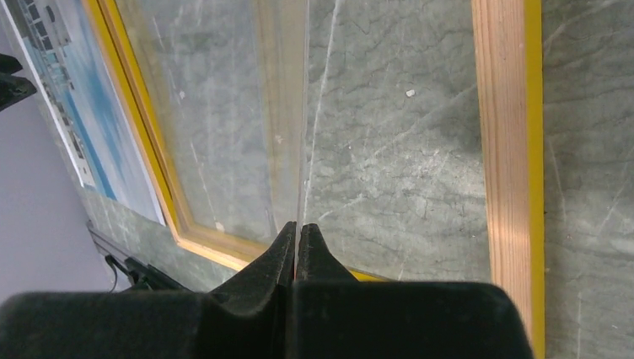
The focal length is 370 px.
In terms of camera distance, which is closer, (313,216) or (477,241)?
(477,241)

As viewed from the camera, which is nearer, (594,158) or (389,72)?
(594,158)

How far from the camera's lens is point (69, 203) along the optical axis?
2.345 feet

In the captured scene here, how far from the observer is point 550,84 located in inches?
5.06

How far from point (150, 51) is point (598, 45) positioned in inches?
11.94

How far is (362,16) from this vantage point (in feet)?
0.55

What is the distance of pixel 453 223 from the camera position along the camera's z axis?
0.18 m

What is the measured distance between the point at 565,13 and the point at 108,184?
55.8 centimetres

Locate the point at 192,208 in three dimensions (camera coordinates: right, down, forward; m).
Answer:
(-0.127, 0.030, 0.372)

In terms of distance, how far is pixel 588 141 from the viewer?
12.8 cm

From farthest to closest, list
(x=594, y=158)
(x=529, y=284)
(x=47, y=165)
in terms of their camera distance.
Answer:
(x=47, y=165), (x=529, y=284), (x=594, y=158)

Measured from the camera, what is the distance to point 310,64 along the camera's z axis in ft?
0.65

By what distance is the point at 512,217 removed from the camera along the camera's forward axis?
5.88 inches

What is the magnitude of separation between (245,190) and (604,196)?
0.23m

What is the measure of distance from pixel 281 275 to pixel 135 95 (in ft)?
1.04

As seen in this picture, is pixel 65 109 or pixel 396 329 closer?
pixel 396 329

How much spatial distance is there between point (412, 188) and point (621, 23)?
0.10 metres

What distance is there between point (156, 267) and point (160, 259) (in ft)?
0.13

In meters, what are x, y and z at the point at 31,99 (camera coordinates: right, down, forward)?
(-0.504, -0.140, 0.642)

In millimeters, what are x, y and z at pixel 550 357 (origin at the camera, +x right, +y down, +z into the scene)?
(110, 84, 169)

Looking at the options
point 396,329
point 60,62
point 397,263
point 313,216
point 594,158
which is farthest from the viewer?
point 60,62

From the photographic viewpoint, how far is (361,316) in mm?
32

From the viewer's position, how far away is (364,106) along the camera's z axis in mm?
185
